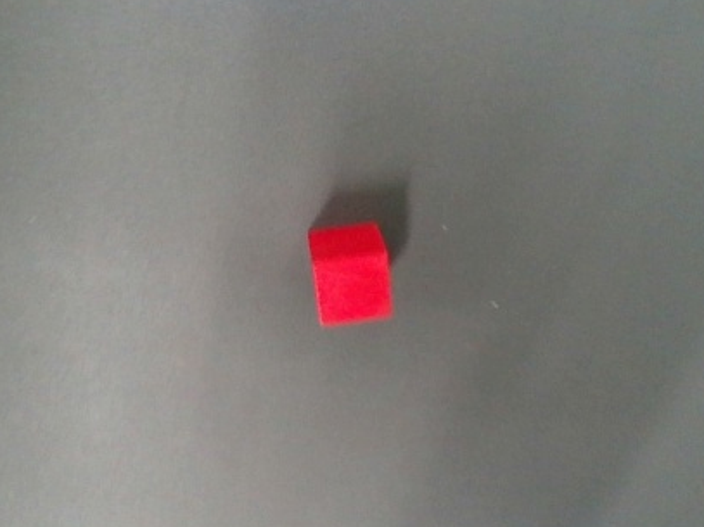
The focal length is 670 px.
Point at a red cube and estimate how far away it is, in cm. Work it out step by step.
Pixel: (352, 265)
Edge pixels: (313, 279), (390, 268)
Span in pixels = √((390 - 313)² + (279 - 268)²) = 78 px
True span ≈ 3.5 cm
Distance = focal length × true span / span in pixels = 670 × 3.5 / 78 = 30.1 cm
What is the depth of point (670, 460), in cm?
43.8
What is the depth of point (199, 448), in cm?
40.4
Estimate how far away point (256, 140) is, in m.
0.31
